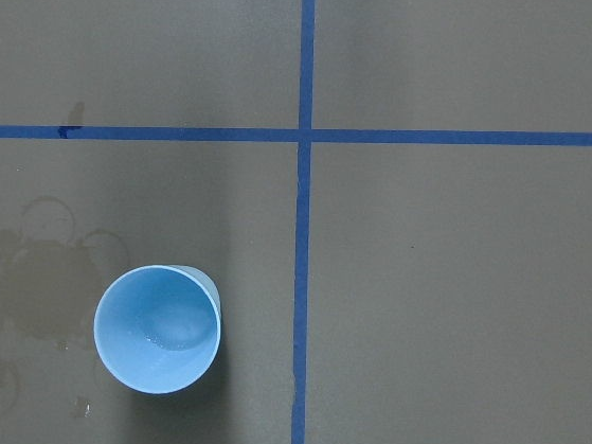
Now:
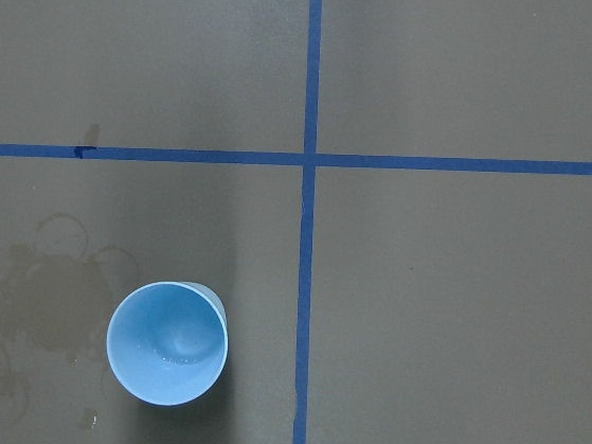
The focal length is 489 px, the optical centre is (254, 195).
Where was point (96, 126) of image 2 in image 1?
[81, 104]
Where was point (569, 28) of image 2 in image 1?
out of view
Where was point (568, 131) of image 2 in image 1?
[576, 101]
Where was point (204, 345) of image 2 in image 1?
[197, 331]
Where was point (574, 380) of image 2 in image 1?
[582, 360]
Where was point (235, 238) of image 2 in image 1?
[228, 219]
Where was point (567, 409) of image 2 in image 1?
[574, 389]
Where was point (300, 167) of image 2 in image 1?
[295, 144]
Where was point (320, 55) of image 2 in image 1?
[314, 24]
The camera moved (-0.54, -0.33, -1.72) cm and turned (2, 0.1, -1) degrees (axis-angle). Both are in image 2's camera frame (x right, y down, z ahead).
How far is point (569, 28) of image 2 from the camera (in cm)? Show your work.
Match in image 1: out of view, so can't triangulate
Depth by eye ≈ 38.9 cm
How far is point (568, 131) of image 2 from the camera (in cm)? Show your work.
Match in image 1: (576, 101)
Lens distortion: small
Without the rotation = (576, 101) rotated by (-2, -0.1, 1) degrees = (574, 124)
Shift in y = 124 - 131 = -7 px, too small to triangulate
Depth by eye ≈ 38.4 cm
